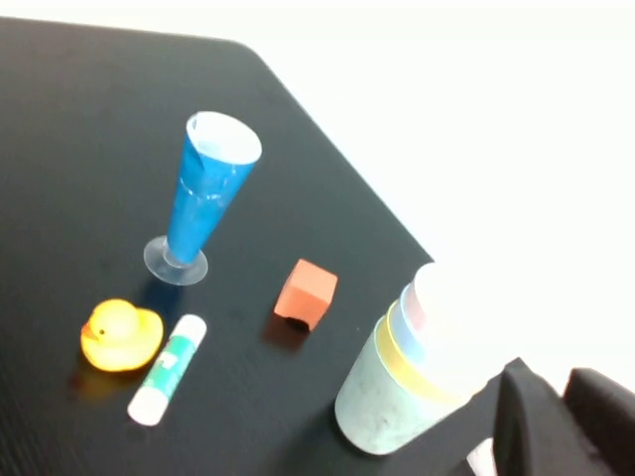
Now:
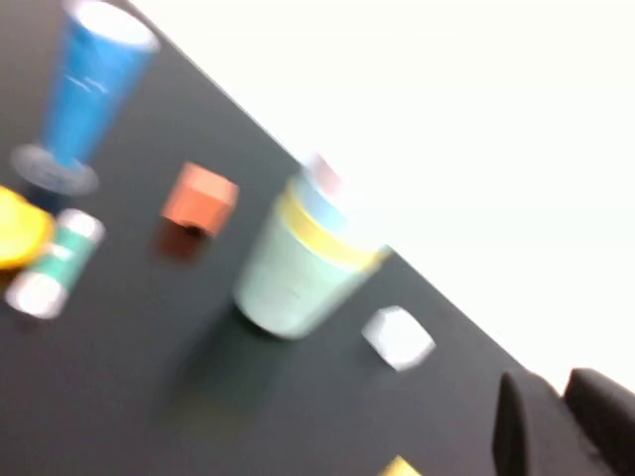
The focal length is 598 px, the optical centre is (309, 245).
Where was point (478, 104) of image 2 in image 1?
out of view
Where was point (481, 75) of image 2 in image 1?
out of view
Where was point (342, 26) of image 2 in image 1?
[509, 149]
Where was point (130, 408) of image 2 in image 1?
out of view
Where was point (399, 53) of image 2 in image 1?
[567, 184]
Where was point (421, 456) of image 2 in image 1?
out of view
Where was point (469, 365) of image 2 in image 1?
out of view
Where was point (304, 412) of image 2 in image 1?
out of view
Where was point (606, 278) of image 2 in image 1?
out of view
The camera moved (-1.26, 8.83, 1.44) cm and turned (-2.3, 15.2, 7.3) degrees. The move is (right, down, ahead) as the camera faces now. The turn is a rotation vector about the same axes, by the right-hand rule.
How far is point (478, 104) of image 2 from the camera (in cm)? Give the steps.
Same point in image 1: out of view, so can't triangulate
Depth by eye ≈ 57.3 cm
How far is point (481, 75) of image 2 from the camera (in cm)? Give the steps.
Same point in image 1: out of view, so can't triangulate
Depth by eye ≈ 56.5 cm
